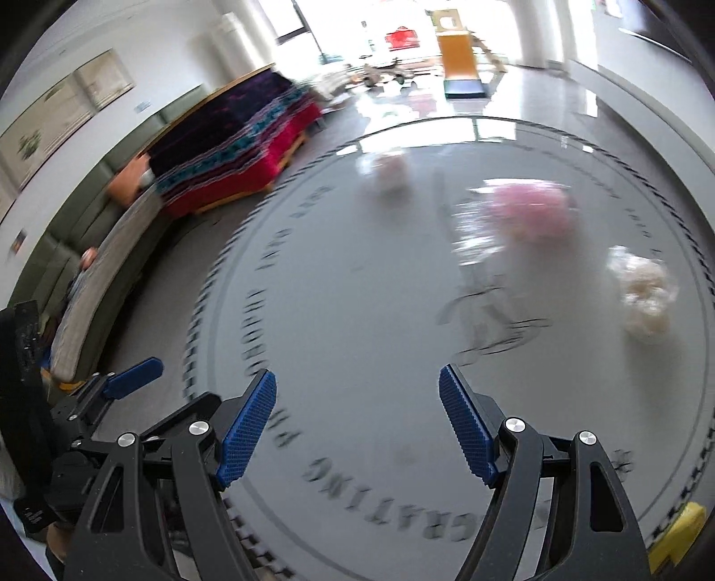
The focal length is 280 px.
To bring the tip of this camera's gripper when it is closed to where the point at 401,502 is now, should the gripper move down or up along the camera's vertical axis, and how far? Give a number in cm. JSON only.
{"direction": "down", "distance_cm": 12.1}

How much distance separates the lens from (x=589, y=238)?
234 mm

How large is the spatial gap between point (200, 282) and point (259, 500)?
1.250 m

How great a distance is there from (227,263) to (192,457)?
1.355 ft

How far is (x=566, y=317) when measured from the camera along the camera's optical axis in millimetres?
205

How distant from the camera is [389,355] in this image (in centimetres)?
24.8

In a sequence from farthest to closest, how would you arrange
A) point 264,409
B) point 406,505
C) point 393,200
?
point 393,200 → point 406,505 → point 264,409

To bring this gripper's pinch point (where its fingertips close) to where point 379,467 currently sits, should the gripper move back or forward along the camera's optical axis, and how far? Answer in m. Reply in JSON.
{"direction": "forward", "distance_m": 0.065}

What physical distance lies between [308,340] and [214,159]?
139.6cm

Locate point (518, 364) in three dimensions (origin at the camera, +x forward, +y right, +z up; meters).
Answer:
(0.203, 0.137, -0.053)

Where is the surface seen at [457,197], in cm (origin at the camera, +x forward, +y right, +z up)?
(33.2, 13.2, 14.1)

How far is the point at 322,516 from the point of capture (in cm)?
18.1

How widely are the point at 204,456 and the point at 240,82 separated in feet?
5.421

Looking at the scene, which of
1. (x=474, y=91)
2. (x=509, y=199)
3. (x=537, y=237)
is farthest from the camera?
(x=474, y=91)

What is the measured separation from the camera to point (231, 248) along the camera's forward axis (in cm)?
43.9

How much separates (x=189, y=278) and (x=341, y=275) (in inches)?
51.08

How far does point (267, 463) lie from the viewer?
0.221 meters

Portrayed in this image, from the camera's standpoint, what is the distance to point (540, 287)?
230 mm

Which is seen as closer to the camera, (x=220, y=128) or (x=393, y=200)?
(x=393, y=200)

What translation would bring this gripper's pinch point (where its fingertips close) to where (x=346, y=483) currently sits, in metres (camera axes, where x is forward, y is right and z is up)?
(0.064, -0.011, -0.115)

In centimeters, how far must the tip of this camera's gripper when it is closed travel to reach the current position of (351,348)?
13.5

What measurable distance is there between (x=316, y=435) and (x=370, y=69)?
308.1 centimetres

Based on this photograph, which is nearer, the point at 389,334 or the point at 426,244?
the point at 389,334

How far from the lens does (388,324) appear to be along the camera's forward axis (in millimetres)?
265

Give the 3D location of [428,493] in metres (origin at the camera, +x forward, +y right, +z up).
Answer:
(0.170, 0.054, -0.148)

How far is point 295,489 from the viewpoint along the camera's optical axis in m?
0.201

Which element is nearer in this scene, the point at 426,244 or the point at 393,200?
the point at 426,244
